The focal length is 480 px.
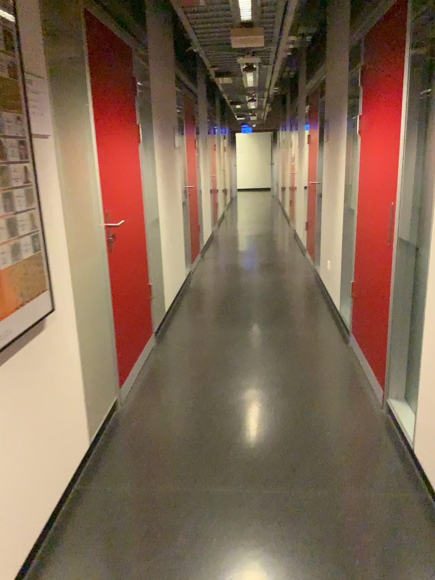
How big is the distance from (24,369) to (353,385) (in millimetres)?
2028

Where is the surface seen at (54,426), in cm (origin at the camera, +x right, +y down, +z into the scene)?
(-64, 56, 190)

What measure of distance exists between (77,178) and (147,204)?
5.05 ft

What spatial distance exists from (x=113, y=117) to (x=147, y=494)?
2.01m

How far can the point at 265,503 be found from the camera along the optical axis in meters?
2.00

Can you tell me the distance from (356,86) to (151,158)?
1629 mm

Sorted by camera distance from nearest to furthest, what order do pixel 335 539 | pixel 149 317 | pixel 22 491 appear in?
pixel 22 491 → pixel 335 539 → pixel 149 317

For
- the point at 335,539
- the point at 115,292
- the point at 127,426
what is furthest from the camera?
the point at 115,292

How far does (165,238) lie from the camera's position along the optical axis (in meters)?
4.25

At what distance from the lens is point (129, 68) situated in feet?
9.73

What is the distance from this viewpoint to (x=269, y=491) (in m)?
2.07

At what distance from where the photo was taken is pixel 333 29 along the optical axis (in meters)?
4.07

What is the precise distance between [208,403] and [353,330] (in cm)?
125

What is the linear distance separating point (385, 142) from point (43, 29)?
1814 millimetres

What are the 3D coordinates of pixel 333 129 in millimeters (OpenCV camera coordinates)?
(1034, -1371, 4289)

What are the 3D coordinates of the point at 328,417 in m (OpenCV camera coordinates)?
(0.61, 0.73, 2.63)

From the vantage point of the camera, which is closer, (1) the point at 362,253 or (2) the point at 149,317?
(1) the point at 362,253

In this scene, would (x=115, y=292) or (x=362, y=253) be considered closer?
(x=115, y=292)

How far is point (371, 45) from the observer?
278cm

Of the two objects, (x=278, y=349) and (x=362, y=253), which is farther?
(x=278, y=349)

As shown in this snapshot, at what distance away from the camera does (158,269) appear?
13.1 ft

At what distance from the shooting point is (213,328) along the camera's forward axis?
4.05 metres

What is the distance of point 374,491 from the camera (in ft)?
6.70
